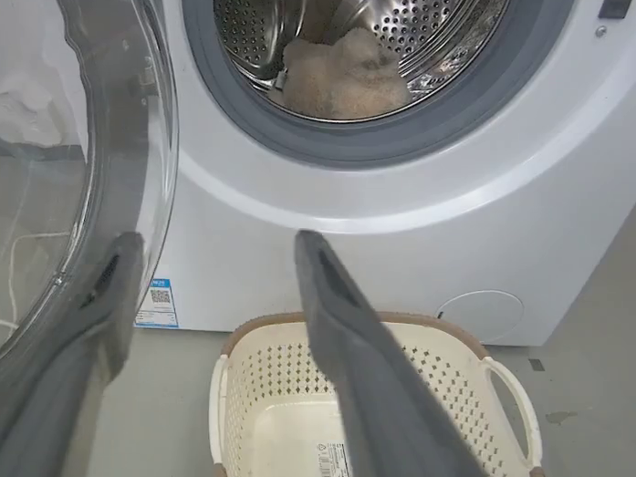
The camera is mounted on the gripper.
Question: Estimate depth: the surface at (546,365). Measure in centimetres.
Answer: 72.8 centimetres

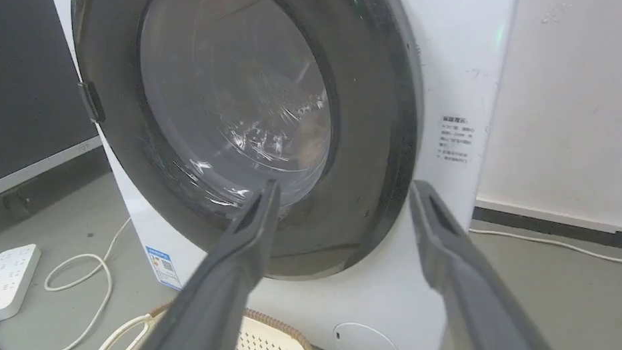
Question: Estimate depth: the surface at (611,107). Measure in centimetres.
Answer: 65.6 centimetres

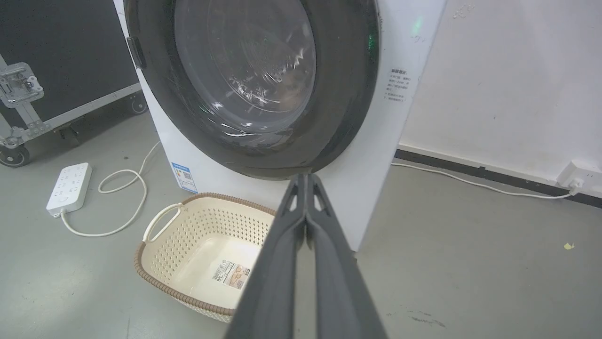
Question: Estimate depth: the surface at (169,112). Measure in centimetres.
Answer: 53.2 centimetres

